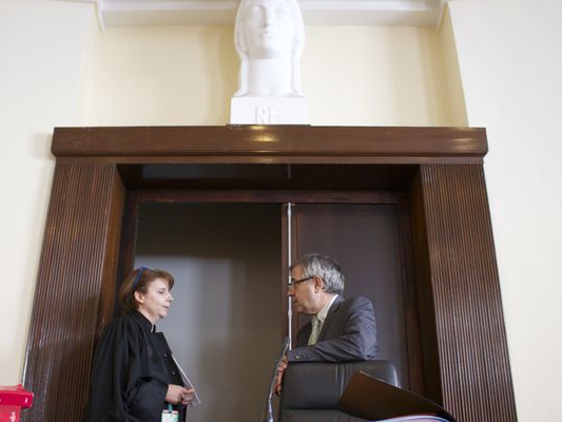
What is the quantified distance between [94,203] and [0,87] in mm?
939

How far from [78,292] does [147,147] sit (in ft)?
2.77

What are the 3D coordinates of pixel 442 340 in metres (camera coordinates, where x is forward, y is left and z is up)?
(3.06, -0.77, -0.62)

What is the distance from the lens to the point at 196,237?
5.38 m

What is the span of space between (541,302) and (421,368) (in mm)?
677

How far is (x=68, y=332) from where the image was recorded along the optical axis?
3.06 meters

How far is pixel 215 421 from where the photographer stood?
478 centimetres

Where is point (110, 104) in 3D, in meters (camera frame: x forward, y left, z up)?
(3.87, 1.03, 0.64)

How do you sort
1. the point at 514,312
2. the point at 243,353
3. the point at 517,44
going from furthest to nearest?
the point at 243,353, the point at 517,44, the point at 514,312

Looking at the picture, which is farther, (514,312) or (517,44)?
(517,44)

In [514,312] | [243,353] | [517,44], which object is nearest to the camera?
[514,312]

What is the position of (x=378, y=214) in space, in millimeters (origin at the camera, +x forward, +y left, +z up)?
(3689, -557, -21)

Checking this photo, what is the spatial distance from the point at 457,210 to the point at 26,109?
240cm

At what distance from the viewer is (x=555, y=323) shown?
308 cm

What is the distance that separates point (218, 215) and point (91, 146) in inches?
82.5

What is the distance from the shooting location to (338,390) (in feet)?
6.93

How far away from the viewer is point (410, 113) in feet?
12.6

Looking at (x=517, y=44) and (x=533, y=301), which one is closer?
(x=533, y=301)

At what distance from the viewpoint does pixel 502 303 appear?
3114 mm

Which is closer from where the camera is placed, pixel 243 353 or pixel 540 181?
pixel 540 181

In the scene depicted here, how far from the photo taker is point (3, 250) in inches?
127

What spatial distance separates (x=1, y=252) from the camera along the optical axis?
3.22 m

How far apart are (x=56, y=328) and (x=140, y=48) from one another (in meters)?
1.90
